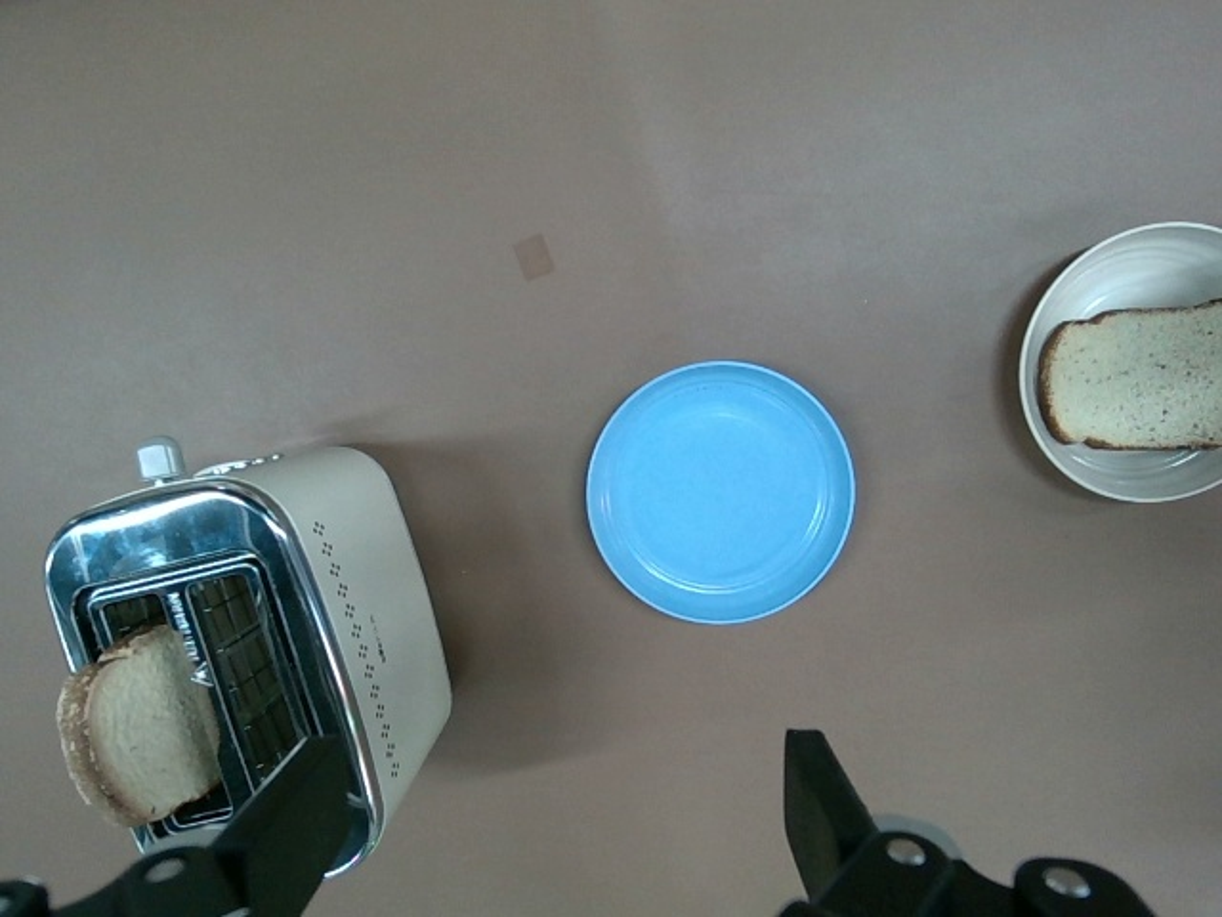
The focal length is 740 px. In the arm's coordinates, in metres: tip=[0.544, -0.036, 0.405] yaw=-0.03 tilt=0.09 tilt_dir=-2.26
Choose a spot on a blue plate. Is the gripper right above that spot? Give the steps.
Blue plate: at (718, 486)
Going straight down, the gripper lands at: (632, 465)
Error right in the picture ≈ 0.066 m
Error up in the picture ≈ -0.017 m
Picture right, in the arm's axes = (cos(yaw), sin(yaw)) = (cos(-0.03), sin(-0.03)) = (1.000, -0.030)
Picture up, in the arm's axes = (-sin(yaw), cos(yaw)) = (0.030, 1.000)
Move = error right · picture right + error up · picture up = 0.066 · (1.000, -0.030) + (-0.017) · (0.030, 1.000) = (0.065, -0.019) m
New position = tip + move = (0.544, -0.036) + (0.065, -0.019) = (0.609, -0.055) m
Distance to move = √(0.065² + (-0.019)²) = 0.068 m
Lined up (within 0.02 m)? 0.068 ≥ 0.02, so no
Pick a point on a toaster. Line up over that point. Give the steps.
Toaster: at (277, 558)
Going straight down, the gripper lands at: (632, 465)
Error right in the picture ≈ -0.188 m
Error up in the picture ≈ -0.022 m
Picture right, in the arm's axes = (cos(yaw), sin(yaw)) = (cos(-0.03), sin(-0.03)) = (1.000, -0.030)
Picture up, in the arm's axes = (-sin(yaw), cos(yaw)) = (0.030, 1.000)
Move = error right · picture right + error up · picture up = -0.188 · (1.000, -0.030) + (-0.022) · (0.030, 1.000) = (-0.189, -0.016) m
New position = tip + move = (0.544, -0.036) + (-0.189, -0.016) = (0.355, -0.052) m
Distance to move = √((-0.189)² + (-0.016)²) = 0.190 m
Already lined up (within 0.02 m)? 0.190 ≥ 0.02, so no
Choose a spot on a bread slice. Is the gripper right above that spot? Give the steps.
Bread slice: at (138, 725)
Going straight down, the gripper lands at: (632, 465)
Error right in the picture ≈ -0.264 m
Error up in the picture ≈ -0.108 m
Picture right, in the arm's axes = (cos(yaw), sin(yaw)) = (cos(-0.03), sin(-0.03)) = (1.000, -0.030)
Picture up, in the arm's axes = (-sin(yaw), cos(yaw)) = (0.030, 1.000)
Move = error right · picture right + error up · picture up = -0.264 · (1.000, -0.030) + (-0.108) · (0.030, 1.000) = (-0.267, -0.100) m
New position = tip + move = (0.544, -0.036) + (-0.267, -0.100) = (0.277, -0.136) m
Distance to move = √((-0.267)² + (-0.100)²) = 0.285 m
Lined up (within 0.02 m)? 0.285 ≥ 0.02, so no
